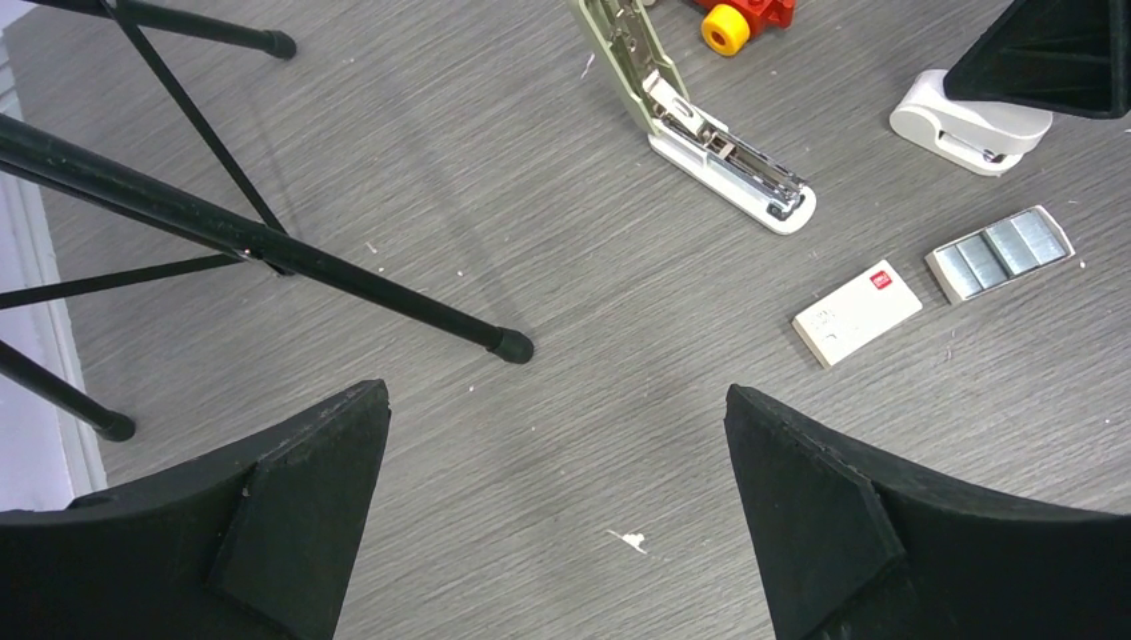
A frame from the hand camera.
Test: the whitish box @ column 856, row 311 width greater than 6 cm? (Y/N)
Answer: N
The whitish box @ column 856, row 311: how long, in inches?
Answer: ~2.3 in
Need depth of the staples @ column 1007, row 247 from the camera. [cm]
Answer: ~28.5 cm
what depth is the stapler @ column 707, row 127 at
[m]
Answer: ~0.314 m
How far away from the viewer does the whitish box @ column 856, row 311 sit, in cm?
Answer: ~29.3 cm
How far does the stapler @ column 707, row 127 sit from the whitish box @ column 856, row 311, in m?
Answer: ~0.125 m
